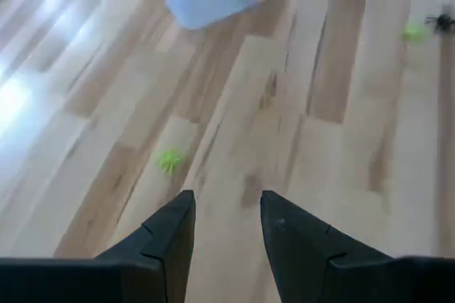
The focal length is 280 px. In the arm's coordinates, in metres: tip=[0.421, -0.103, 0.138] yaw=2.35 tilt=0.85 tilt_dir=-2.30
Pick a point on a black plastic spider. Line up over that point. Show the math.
Black plastic spider: at (446, 25)
Where the gripper would land: (230, 261)
Error right in the picture ≈ 0.273 m
Error up in the picture ≈ 0.262 m
Picture right, in the arm's axes = (cos(yaw), sin(yaw)) = (cos(2.35), sin(2.35)) = (-0.703, 0.711)
Picture up, in the arm's axes = (-sin(yaw), cos(yaw)) = (-0.711, -0.703)
Move = error right × picture right + error up × picture up = 0.273 × (-0.703, 0.711) + 0.262 × (-0.711, -0.703) = (-0.378, 0.010) m
Target = tip + move = (0.421, -0.103) + (-0.378, 0.010) = (0.043, -0.093) m
Length of the move = √((-0.378)² + 0.010²) = 0.378 m
Lined up before the move (within 0.02 m)? 0.378 ≥ 0.02, so no
